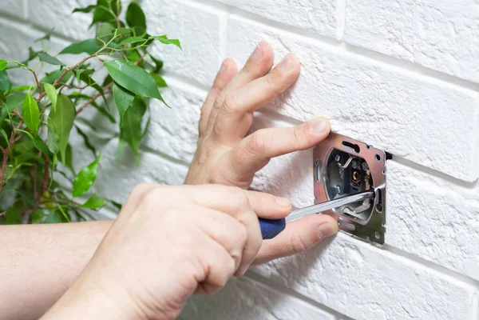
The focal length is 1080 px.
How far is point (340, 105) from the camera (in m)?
0.730
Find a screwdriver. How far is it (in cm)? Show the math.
Position in the image: (311, 210)
Opposite edges: (261, 230), (373, 190)
Apparent size = sqrt((373 - 261)^2 + (230 - 190)^2) = 119 px
Physical size ≈ 7.5 cm
Distance from the camera = focal length * physical size / apparent size = 1080 * 7.5 / 119 = 68.1 cm
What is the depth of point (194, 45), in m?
0.811
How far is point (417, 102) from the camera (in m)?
0.688
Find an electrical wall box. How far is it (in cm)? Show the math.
Position in the image: (351, 179)
Opposite edges: (331, 133), (376, 242)
Apparent size = sqrt((376 - 331)^2 + (242 - 133)^2) = 118 px
Physical size ≈ 8.2 cm
Distance from the camera = focal length * physical size / apparent size = 1080 * 8.2 / 118 = 75.1 cm
